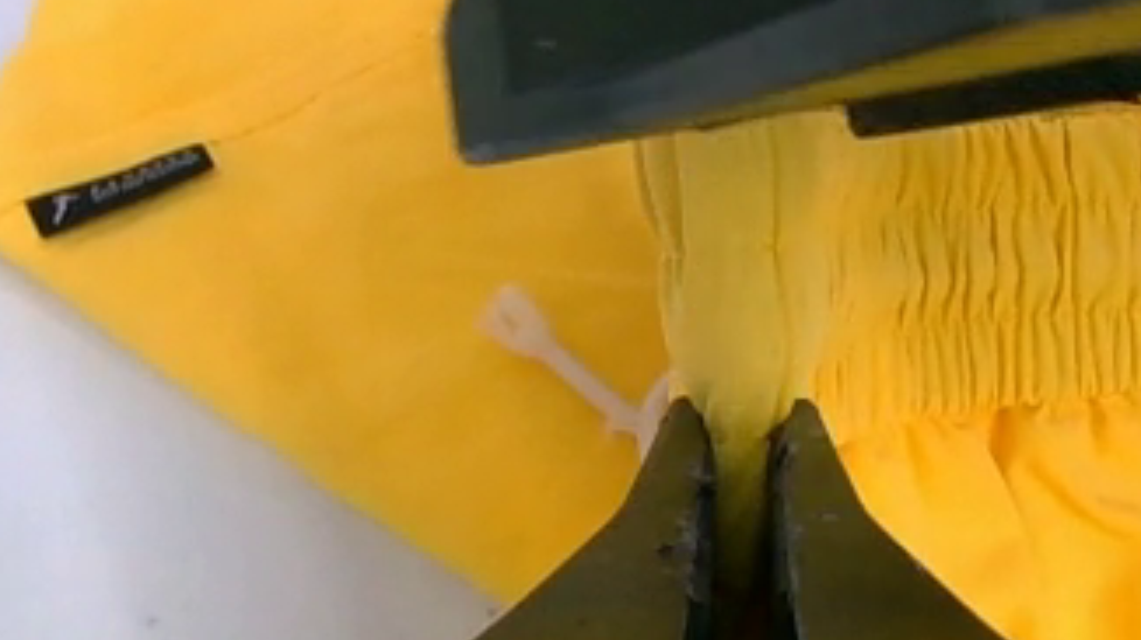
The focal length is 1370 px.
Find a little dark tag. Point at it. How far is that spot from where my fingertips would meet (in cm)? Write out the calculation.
Where the fingertips would meet: pixel (735, 428), depth ≈ 14.9 cm
Little dark tag: pixel (96, 197), depth ≈ 31.5 cm
Ahead = object depth − fingertip depth = 31.5 − 14.9 = 16.6 cm
Right of the fingertips ≈ -15.0 cm
Down from the fingertips ≈ -3.4 cm
Straight-line distance = √(ahead² + right² + down²) = √(16.6² + (-15.0)² + (-3.4)²) = 22.6 cm
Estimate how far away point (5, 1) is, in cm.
34.9
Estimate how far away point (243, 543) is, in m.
0.290
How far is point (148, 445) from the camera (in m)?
0.298
